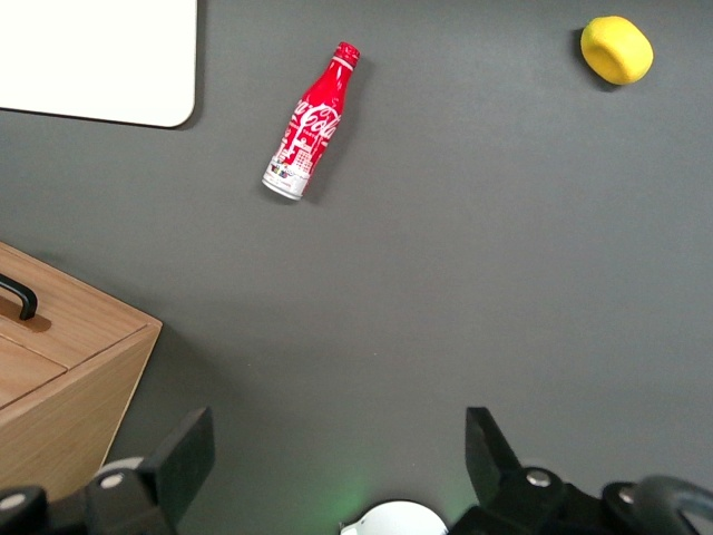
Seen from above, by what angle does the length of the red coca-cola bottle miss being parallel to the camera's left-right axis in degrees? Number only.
62

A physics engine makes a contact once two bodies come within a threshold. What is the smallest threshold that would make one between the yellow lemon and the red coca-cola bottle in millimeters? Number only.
251

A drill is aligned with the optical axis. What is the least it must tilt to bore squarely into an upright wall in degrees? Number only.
78

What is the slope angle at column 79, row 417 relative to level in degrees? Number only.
88

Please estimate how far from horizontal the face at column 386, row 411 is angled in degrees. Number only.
0

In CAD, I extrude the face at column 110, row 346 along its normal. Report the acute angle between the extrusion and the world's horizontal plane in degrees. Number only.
3

